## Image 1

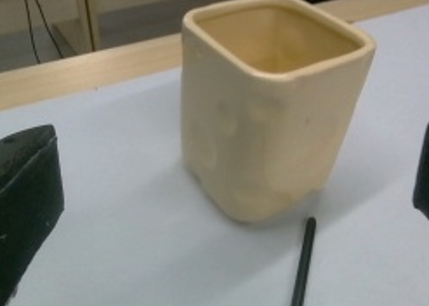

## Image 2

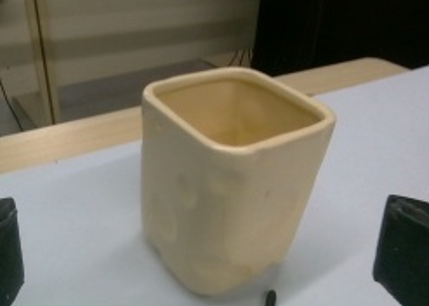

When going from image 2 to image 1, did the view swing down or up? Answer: down
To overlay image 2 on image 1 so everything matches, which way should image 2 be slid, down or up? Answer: up
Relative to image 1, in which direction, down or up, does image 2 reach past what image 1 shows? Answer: up
